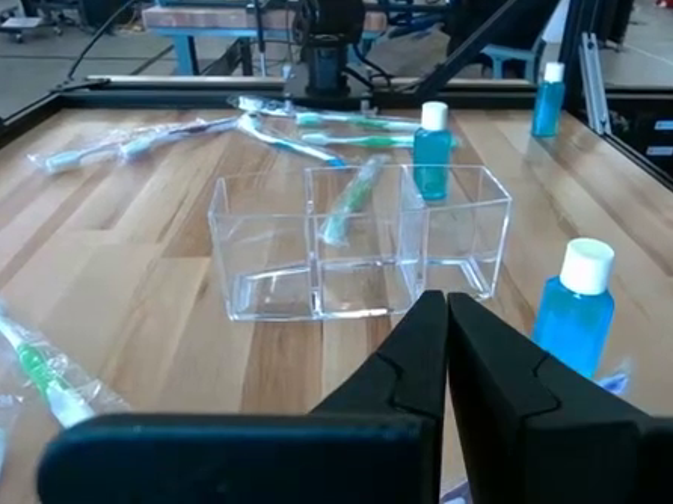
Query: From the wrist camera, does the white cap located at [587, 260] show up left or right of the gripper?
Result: right
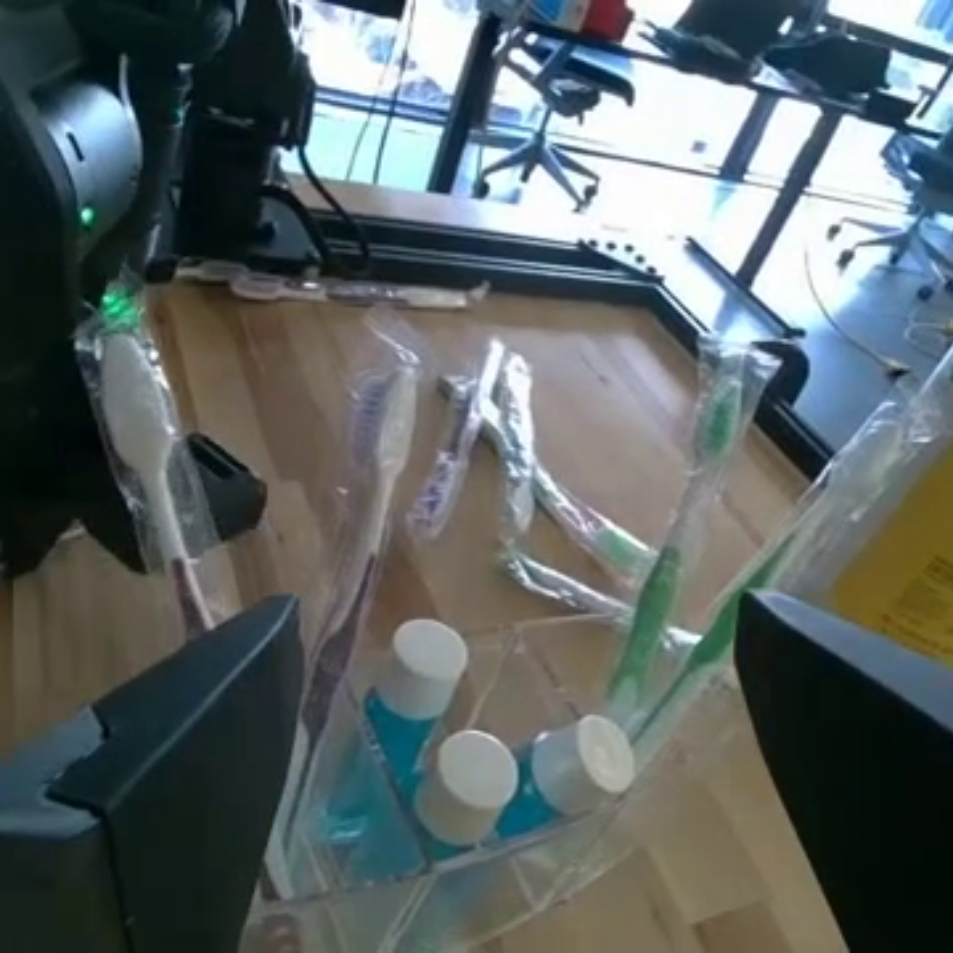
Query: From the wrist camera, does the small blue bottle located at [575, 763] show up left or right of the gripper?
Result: right
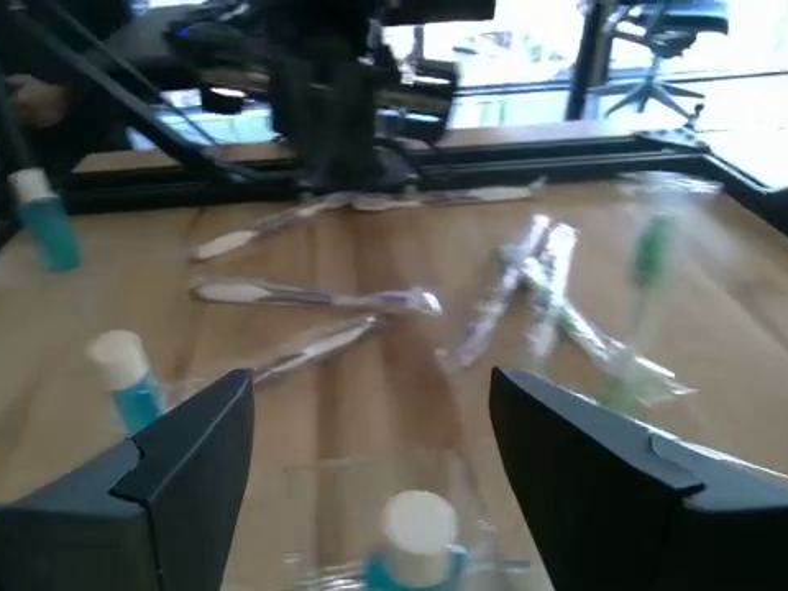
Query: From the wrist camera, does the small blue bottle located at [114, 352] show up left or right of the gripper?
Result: left
